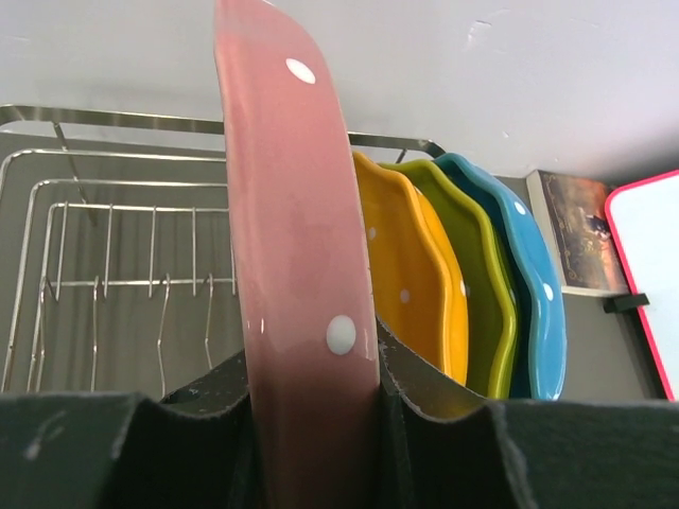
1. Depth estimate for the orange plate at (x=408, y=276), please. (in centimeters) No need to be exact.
19 centimeters or so.
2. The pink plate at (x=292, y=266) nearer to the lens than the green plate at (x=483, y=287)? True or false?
True
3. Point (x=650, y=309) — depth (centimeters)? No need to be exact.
Looks like 44 centimeters.
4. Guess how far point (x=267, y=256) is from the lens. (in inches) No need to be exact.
Estimated at 3 inches.
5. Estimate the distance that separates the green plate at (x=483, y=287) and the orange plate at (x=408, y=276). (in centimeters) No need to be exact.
About 3 centimeters.
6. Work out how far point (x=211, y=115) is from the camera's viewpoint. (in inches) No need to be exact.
Close to 14 inches.
